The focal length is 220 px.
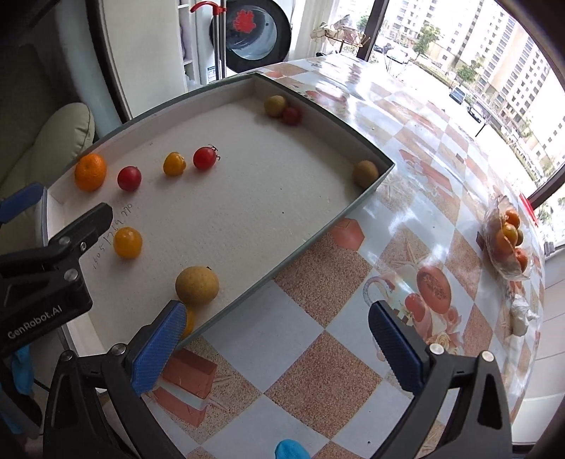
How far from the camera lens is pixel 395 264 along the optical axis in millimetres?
166

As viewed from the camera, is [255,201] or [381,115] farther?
[381,115]

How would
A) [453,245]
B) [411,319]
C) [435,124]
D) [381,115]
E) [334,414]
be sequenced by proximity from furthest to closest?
1. [435,124]
2. [381,115]
3. [453,245]
4. [411,319]
5. [334,414]

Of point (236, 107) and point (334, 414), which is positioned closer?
point (334, 414)

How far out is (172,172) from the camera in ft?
0.542

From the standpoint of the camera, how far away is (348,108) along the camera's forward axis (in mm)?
259

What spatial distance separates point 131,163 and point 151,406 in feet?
0.717

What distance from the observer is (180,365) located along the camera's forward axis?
0.118 metres

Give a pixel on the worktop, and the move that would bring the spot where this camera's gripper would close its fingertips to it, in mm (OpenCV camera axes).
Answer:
[353,357], offset (54, 46, 4)

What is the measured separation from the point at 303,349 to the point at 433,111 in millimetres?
528

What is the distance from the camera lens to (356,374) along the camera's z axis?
0.128m

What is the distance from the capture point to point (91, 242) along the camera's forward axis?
87 millimetres

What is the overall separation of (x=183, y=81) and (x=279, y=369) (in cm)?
95.1

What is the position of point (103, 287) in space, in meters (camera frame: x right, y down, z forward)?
(-0.134, 0.036, 0.126)

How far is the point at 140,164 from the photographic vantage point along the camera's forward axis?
0.175 metres

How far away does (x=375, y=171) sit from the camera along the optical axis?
17.5 cm

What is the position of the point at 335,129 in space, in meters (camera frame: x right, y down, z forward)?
(0.059, -0.113, 0.193)
